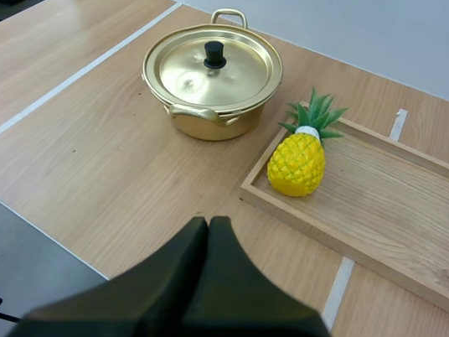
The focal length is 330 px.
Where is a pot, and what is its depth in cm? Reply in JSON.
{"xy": [213, 83], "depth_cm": 37.8}
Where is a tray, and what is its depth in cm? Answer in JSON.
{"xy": [404, 206], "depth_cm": 36.4}
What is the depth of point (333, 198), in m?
0.37
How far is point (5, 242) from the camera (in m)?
1.04
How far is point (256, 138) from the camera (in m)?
0.43
